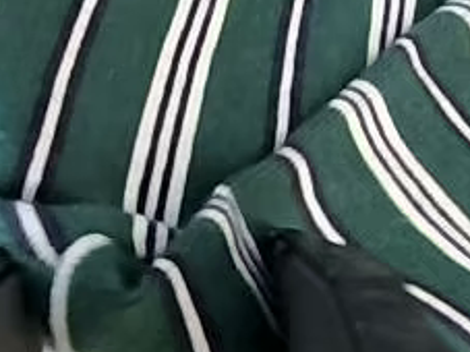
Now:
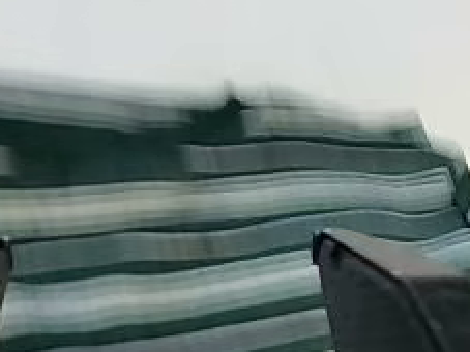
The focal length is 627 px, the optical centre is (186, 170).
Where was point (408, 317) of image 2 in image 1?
on the gripper
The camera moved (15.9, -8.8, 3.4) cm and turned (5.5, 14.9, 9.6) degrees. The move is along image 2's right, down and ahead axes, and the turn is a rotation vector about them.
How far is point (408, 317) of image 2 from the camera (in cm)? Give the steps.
Same point in image 1: it moves with the camera, so can't triangulate
Estimated depth ~ 6.9 cm
